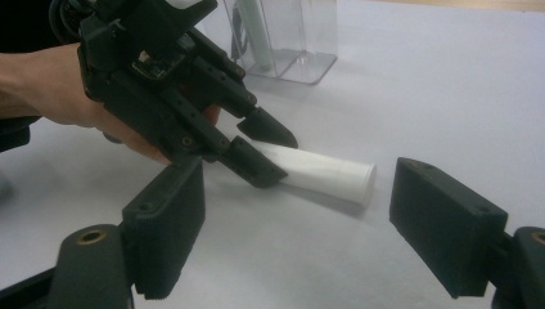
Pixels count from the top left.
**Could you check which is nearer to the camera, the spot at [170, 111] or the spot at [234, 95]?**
the spot at [170, 111]

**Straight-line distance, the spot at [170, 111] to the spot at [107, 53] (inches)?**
~1.6 inches

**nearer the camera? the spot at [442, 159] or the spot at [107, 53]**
the spot at [107, 53]

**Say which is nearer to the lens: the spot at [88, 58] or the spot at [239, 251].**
the spot at [88, 58]

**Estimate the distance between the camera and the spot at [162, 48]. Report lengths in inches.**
~5.9 inches

